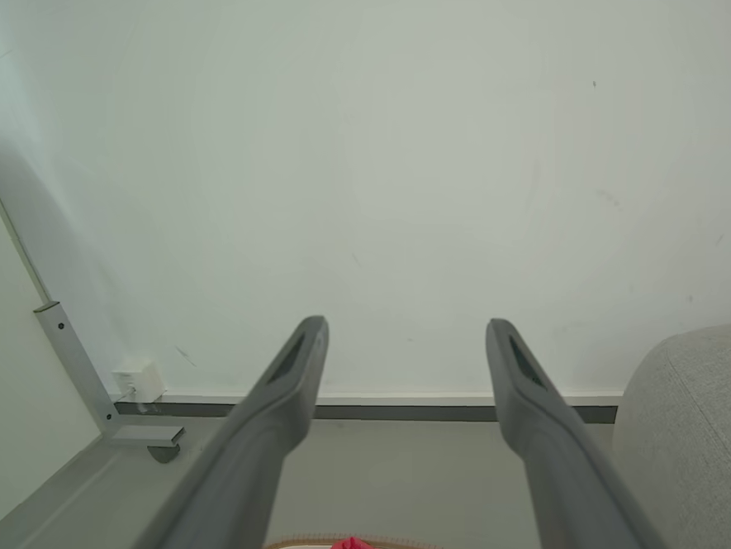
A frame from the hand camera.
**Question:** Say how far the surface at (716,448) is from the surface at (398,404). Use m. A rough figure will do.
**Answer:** 0.61 meters

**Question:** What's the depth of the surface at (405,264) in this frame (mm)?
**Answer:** 723 millimeters

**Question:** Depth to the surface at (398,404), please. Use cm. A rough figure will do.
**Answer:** 83 centimeters

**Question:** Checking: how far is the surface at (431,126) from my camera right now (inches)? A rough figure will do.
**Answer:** 25 inches

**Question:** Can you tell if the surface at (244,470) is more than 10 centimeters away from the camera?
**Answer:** no

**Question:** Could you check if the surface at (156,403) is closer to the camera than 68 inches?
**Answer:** yes

